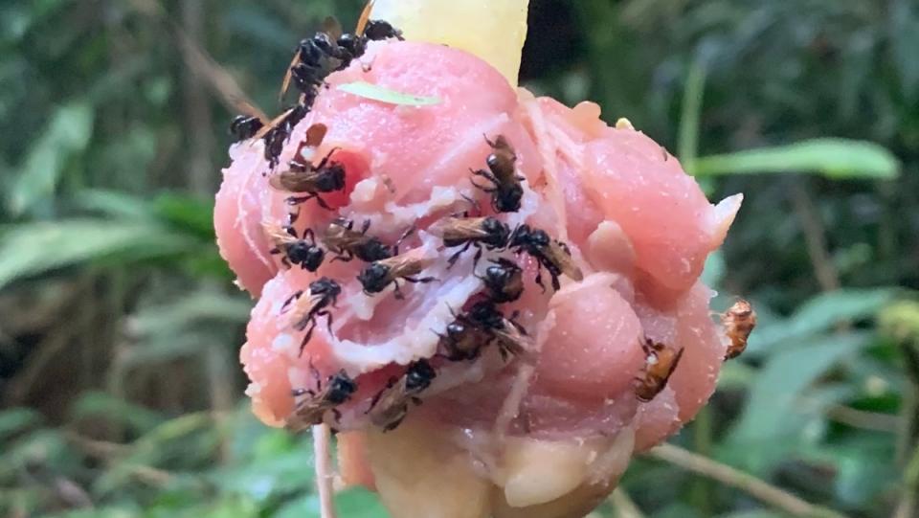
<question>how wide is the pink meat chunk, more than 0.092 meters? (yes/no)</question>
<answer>No</answer>
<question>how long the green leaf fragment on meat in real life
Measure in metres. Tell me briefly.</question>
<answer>Estimated 0.012 meters.</answer>
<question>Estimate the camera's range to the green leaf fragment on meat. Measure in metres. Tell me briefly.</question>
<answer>Depth: 0.181 meters.</answer>
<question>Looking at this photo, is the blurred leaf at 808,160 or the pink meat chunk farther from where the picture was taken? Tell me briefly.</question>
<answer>Farther: the blurred leaf</answer>
